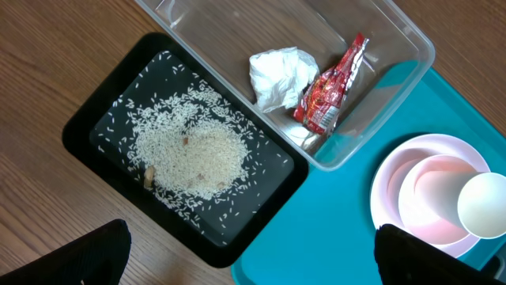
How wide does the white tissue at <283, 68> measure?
About 8.5 cm, judging by the image.

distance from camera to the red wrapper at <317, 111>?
32.8 cm.

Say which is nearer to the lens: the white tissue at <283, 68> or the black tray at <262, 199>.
The white tissue, I think.

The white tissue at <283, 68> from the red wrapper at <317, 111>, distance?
approx 6.9 cm

